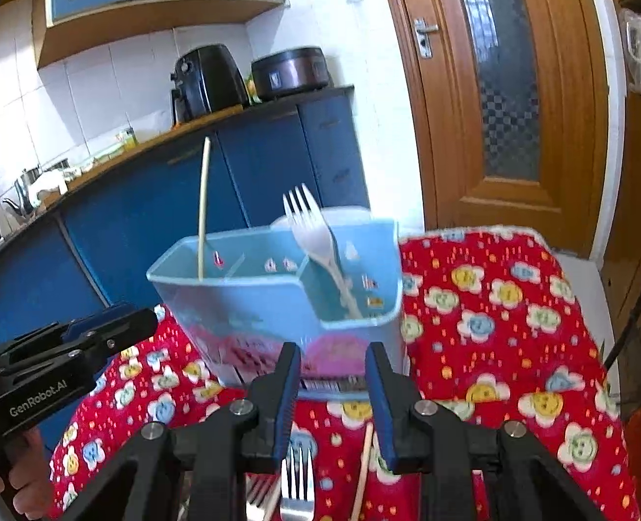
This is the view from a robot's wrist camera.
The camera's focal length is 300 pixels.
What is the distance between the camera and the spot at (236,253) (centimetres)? 24.9
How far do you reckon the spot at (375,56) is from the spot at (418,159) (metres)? 0.514
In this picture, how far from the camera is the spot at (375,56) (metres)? 1.085
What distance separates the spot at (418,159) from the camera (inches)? 49.9
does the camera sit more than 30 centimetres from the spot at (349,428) nope
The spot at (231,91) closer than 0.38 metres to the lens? nope
